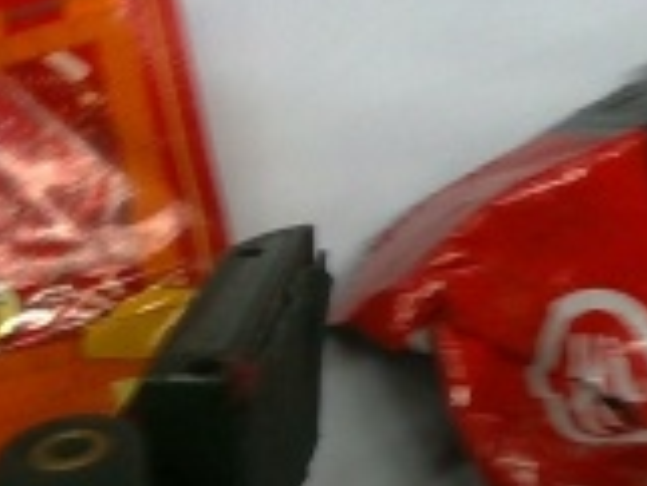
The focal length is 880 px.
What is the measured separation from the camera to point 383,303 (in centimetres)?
11.2

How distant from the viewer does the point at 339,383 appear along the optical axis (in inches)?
5.45

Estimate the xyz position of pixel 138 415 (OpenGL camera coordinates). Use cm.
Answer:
(-1.5, -1.4, -7.4)

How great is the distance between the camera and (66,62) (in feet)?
0.464

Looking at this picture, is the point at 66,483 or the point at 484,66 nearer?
the point at 66,483

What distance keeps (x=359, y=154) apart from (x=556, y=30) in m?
0.051

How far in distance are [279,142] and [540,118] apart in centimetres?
4.9

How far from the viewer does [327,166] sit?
15.7cm

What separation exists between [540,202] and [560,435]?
0.104 ft

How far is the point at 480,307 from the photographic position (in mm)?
112

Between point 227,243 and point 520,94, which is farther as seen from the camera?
point 520,94

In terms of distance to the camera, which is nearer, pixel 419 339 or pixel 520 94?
pixel 419 339

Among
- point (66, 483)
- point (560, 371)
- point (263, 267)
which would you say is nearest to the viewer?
point (66, 483)

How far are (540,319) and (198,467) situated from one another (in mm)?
59

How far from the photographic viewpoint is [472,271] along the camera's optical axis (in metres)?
0.112

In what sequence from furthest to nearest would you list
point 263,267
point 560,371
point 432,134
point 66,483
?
point 432,134, point 560,371, point 263,267, point 66,483

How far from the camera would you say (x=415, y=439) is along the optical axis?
0.440ft

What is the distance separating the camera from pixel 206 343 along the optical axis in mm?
79

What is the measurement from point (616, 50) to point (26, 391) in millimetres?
125

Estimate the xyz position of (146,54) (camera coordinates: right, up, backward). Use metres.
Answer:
(-0.026, 0.029, -0.139)

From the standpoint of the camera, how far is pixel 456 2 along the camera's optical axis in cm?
17.6

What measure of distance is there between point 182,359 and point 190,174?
0.063 meters

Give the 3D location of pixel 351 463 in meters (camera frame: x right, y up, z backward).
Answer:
(0.005, -0.034, -0.132)
